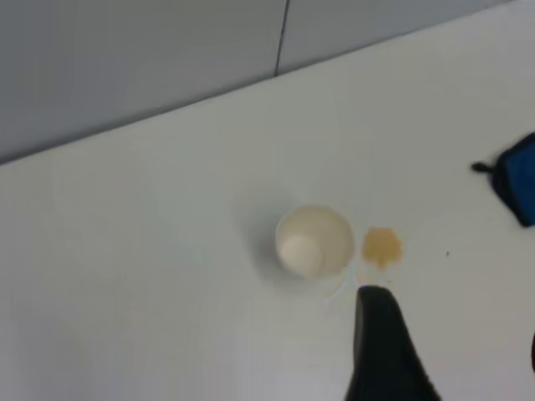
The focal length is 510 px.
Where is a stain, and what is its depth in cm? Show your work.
Position in the image: (381, 248)
Endpoints: (382, 227), (382, 269)
Apparent size = 269 - 227 = 42 px
Physical size ≈ 5.9 cm
Distance = focal length * physical size / apparent size = 510 * 5.9 / 42 = 71.6 cm
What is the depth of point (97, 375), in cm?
59.3
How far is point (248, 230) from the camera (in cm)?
67.4
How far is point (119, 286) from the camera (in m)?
0.630
